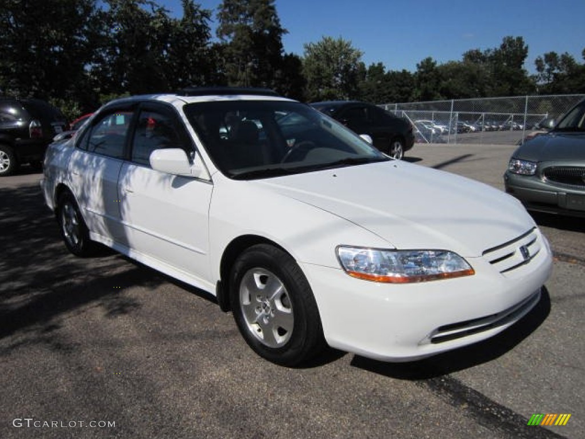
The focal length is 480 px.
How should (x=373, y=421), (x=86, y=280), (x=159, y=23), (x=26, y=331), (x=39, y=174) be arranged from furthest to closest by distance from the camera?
(x=159, y=23)
(x=39, y=174)
(x=86, y=280)
(x=26, y=331)
(x=373, y=421)

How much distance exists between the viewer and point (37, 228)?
608 cm

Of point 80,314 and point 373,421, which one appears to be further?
point 80,314

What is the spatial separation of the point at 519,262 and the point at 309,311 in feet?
3.93

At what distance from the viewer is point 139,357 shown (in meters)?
2.96

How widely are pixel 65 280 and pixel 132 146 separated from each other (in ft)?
4.60

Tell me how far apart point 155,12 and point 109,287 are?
37.6 meters

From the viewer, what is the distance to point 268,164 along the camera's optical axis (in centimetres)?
332

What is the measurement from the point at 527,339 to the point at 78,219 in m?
4.02

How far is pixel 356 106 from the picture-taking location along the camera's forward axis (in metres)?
11.2

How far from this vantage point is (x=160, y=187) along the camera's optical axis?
346cm

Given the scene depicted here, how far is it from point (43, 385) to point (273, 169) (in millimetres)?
1887

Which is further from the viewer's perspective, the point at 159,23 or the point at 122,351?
the point at 159,23

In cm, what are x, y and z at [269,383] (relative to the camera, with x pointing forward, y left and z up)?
(265, 13, -91)

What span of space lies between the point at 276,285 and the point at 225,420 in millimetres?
744

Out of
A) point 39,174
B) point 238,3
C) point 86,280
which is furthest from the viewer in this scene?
point 238,3

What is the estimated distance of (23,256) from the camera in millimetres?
5009

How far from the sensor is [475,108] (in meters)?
23.5

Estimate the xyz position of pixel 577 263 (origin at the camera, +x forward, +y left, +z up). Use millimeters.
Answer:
(4365, -2600, -401)

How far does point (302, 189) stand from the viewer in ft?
9.41

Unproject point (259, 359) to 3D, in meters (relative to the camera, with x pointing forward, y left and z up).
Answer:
(2.90, 0.20, -0.85)

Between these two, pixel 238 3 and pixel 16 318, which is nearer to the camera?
pixel 16 318

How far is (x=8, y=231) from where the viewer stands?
19.5 ft
